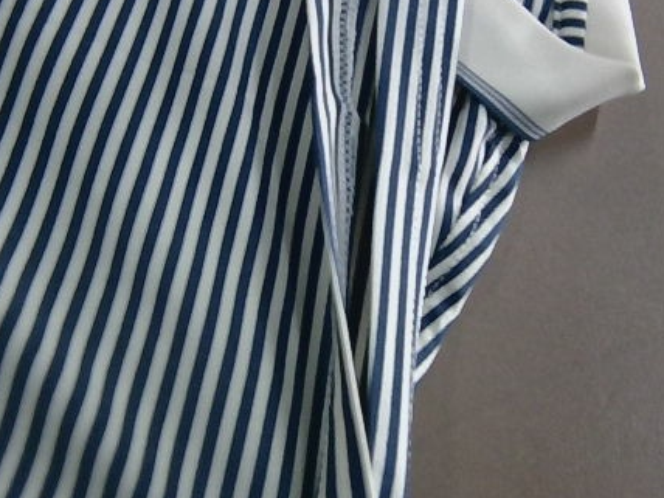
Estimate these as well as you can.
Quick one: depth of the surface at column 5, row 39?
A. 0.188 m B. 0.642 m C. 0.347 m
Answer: A. 0.188 m
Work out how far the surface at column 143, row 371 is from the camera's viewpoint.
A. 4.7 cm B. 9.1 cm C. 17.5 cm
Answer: C. 17.5 cm
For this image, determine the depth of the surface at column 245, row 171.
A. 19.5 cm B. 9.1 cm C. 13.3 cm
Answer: A. 19.5 cm
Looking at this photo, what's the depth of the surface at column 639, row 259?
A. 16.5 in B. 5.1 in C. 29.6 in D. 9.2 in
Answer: D. 9.2 in
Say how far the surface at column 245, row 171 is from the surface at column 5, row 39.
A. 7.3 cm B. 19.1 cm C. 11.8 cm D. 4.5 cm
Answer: A. 7.3 cm
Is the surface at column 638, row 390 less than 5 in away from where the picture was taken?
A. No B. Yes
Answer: A. No
